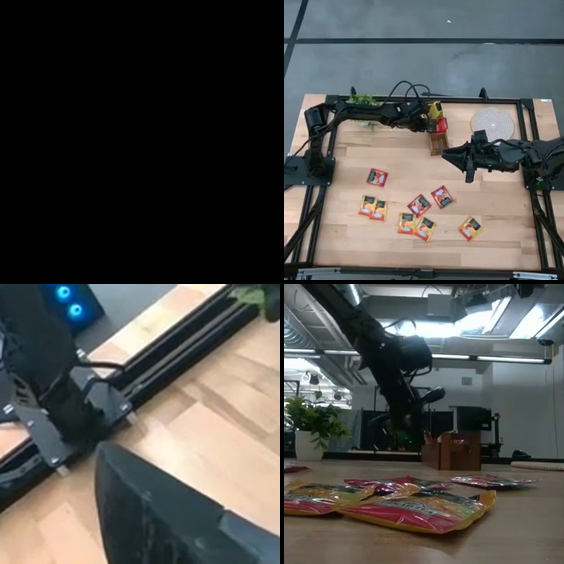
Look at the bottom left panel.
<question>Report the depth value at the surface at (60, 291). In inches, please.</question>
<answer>111.2 in.</answer>
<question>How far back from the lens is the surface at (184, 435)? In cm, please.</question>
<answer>61.4 cm.</answer>
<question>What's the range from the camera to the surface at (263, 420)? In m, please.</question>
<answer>0.578 m.</answer>
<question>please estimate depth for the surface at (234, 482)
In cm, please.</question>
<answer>53.9 cm.</answer>
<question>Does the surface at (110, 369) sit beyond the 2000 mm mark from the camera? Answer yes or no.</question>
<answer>No.</answer>
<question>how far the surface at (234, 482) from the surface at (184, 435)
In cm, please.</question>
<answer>9.4 cm.</answer>
